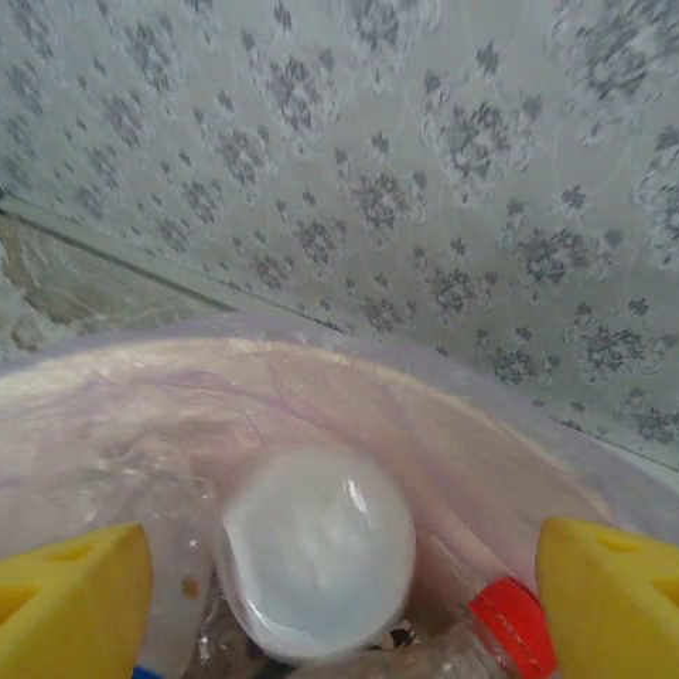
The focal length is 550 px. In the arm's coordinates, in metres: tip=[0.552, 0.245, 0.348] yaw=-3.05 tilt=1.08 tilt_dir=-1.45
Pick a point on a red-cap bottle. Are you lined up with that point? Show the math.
Red-cap bottle: at (501, 642)
Spot straight below the gripper: (359, 617)
Error right in the picture ~ 0.042 m
Error up in the picture ~ -0.003 m
Picture right, in the arm's axes = (cos(yaw), sin(yaw)) = (cos(-3.05), sin(-3.05)) = (-0.996, -0.091)
Picture up, in the arm's axes = (-sin(yaw), cos(yaw)) = (0.091, -0.996)
Move = error right * picture right + error up * picture up = 0.042 * (-0.996, -0.091) + (-0.003) * (0.091, -0.996) = (-0.042, -0.001) m
Target = tip + move = (0.552, 0.245) + (-0.042, -0.001) = (0.510, 0.244) m
Length of the move = sqrt((-0.042)**2 + (-0.001)**2) = 0.042 m
Lined up (within 0.02 m)? 0.042 >= 0.02, so no
